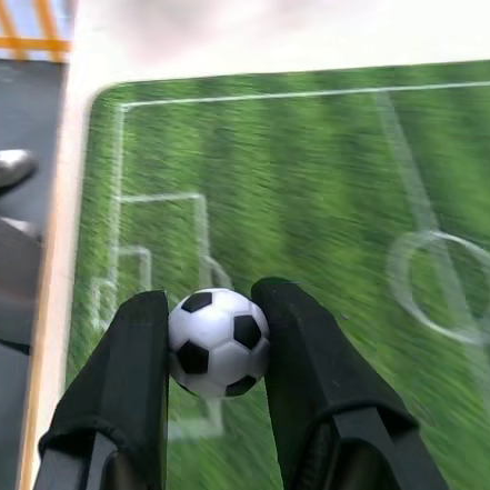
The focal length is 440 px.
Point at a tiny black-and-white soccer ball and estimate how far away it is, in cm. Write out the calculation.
Position in the image: (219, 340)
Opposite edges: (219, 288), (219, 399)
Size in the image = 399 − 288 = 111 px
Real size ≈ 2.1 cm
Distance = focal length × real size / size in the image = 440 × 2.1 / 111 = 8.3 cm
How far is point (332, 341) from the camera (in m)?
0.070
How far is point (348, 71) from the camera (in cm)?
17.9
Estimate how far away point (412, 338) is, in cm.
12.6
